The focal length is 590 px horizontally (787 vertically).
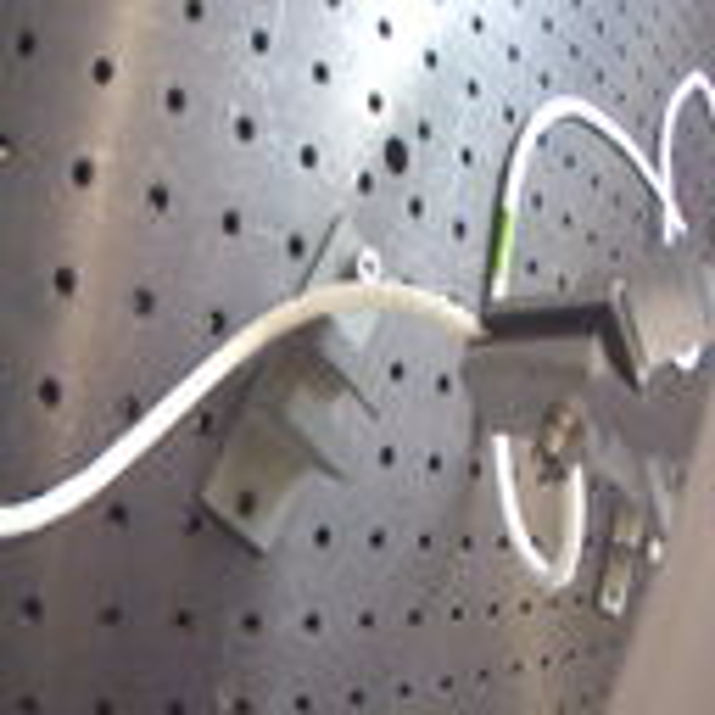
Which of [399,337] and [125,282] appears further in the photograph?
[399,337]

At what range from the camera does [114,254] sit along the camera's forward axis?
15.9 cm

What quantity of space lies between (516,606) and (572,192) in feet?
0.517

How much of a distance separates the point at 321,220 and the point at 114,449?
9.0 cm

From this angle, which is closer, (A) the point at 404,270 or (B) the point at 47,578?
(B) the point at 47,578

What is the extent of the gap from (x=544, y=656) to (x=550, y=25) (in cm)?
24.8

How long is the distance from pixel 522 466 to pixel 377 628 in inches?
3.63

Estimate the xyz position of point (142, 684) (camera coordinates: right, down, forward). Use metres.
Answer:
(-0.069, 0.076, 0.165)

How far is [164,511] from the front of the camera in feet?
0.556

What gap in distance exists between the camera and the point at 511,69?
25.4cm

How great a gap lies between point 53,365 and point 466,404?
159 millimetres

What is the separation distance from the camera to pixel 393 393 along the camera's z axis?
0.718ft

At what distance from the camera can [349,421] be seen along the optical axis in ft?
0.682

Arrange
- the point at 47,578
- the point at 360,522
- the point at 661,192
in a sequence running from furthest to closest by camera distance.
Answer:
1. the point at 661,192
2. the point at 360,522
3. the point at 47,578

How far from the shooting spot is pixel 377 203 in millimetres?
212

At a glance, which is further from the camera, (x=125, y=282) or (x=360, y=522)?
(x=360, y=522)

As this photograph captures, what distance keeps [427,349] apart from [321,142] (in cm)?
7.3

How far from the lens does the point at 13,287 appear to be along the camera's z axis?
14.2cm

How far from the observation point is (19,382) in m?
0.144

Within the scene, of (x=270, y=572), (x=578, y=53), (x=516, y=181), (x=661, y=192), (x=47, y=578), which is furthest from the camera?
(x=661, y=192)

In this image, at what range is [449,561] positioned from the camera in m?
0.239

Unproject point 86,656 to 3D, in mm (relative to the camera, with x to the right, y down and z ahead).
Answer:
(-83, 67, 155)

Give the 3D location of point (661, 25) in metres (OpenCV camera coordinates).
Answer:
(0.209, -0.177, 0.350)
